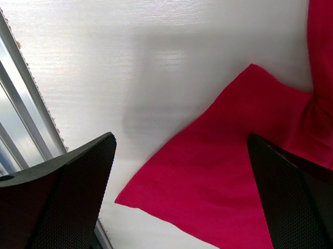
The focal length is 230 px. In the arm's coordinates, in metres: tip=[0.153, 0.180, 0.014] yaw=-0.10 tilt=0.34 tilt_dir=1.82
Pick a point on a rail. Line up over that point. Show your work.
Rail: pixel (22, 111)
Where the gripper would land: (181, 130)
Offset right in the image ~ -0.119 m
Offset up in the image ~ 0.005 m
Image right, in the arm's axes = (cos(yaw), sin(yaw)) = (cos(-0.10), sin(-0.10)) = (0.995, -0.100)
Image up, in the arm's axes = (-sin(yaw), cos(yaw)) = (0.100, 0.995)
Move = offset right * image right + offset up * image up = -0.119 * (0.995, -0.100) + 0.005 * (0.100, 0.995) = (-0.118, 0.017) m
Goal = tip + move = (0.153, 0.180) + (-0.118, 0.017) = (0.035, 0.197) m
Length of the move = sqrt((-0.118)**2 + 0.017**2) = 0.119 m
Already lined up (within 0.02 m)? 0.119 >= 0.02, so no
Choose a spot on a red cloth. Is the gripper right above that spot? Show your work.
Red cloth: pixel (230, 191)
Where the gripper would land: (181, 130)
Offset right in the image ~ 0.040 m
Offset up in the image ~ -0.057 m
Image right, in the arm's axes = (cos(yaw), sin(yaw)) = (cos(-0.10), sin(-0.10)) = (0.995, -0.100)
Image up, in the arm's axes = (-sin(yaw), cos(yaw)) = (0.100, 0.995)
Move = offset right * image right + offset up * image up = 0.040 * (0.995, -0.100) + (-0.057) * (0.100, 0.995) = (0.034, -0.061) m
Goal = tip + move = (0.153, 0.180) + (0.034, -0.061) = (0.187, 0.119) m
Length of the move = sqrt(0.034**2 + (-0.061)**2) = 0.070 m
Lined up (within 0.02 m)? 0.070 >= 0.02, so no
